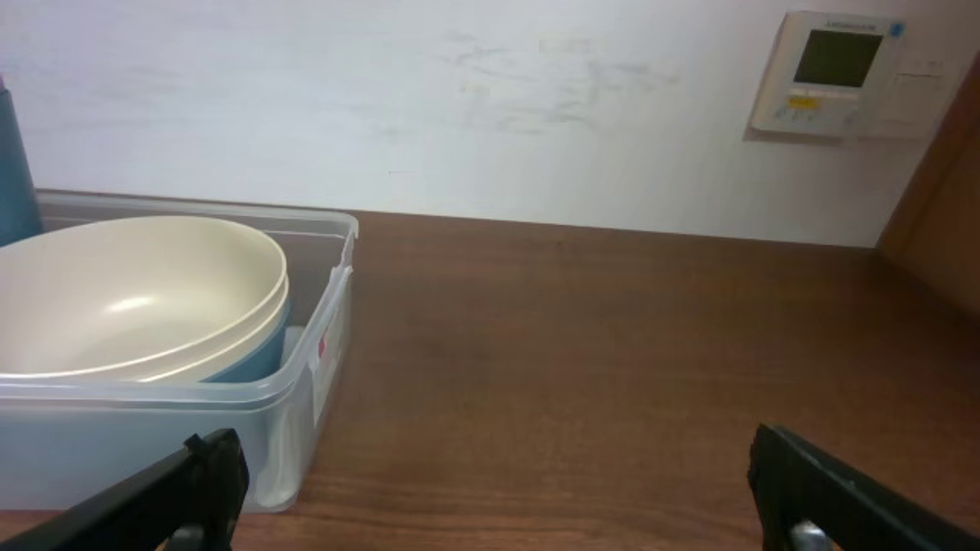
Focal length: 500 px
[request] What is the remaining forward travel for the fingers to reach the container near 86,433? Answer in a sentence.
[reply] The approach-axis offset between the TCP and the container near 86,433 is 92 mm.
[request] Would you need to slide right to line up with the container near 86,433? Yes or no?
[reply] no
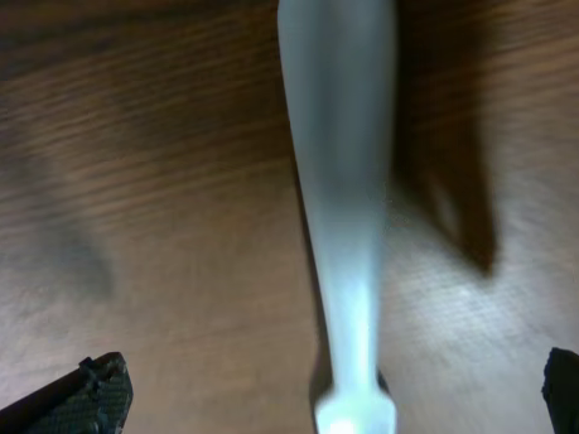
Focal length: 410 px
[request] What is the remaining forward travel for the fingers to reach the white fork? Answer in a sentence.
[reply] The approach-axis offset between the TCP and the white fork is 10 mm.
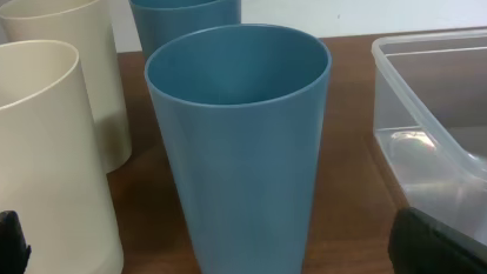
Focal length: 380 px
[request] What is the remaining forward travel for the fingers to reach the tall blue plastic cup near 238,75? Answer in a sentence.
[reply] The approach-axis offset between the TCP and the tall blue plastic cup near 238,75 is 151 mm.
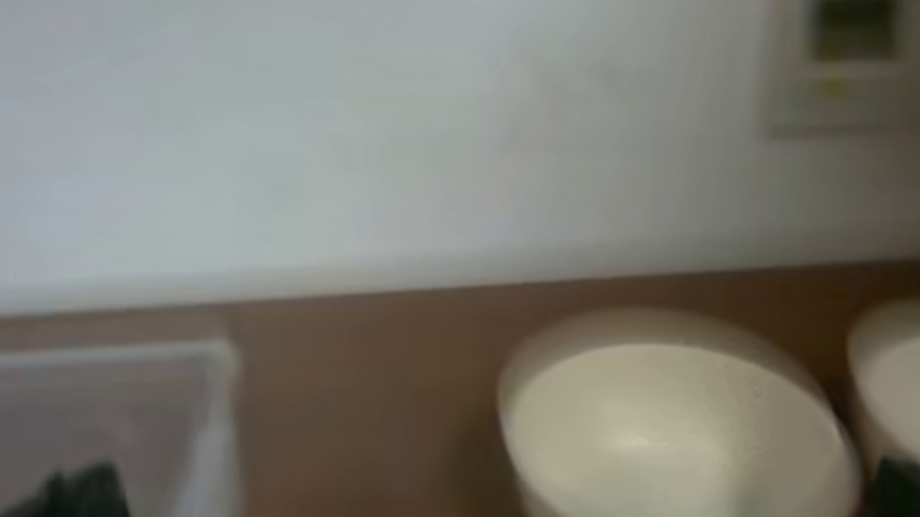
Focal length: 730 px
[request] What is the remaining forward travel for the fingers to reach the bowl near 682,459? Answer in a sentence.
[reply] The approach-axis offset between the TCP and the bowl near 682,459 is 277 mm.
